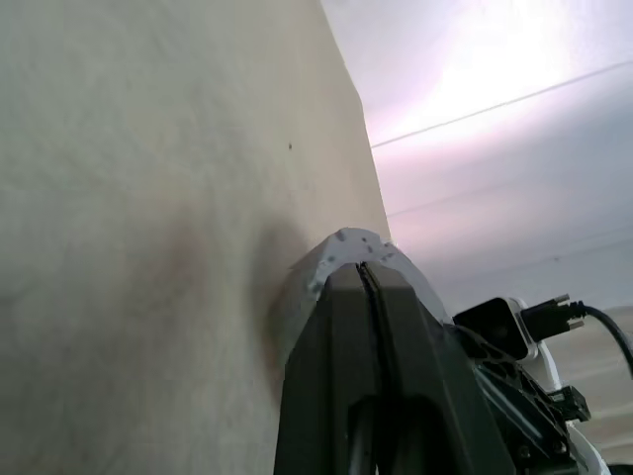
Next: the point at (179, 400) or the point at (329, 308), which is closer to the camera?
the point at (329, 308)
Next: the point at (144, 140) or the point at (356, 270), which is closer to the camera?
the point at (356, 270)
Next: the point at (74, 253) or the point at (352, 237), which is closer to the camera?
the point at (74, 253)
Less than 1.4 inches from the camera: is that where the point at (68, 268) is?
no
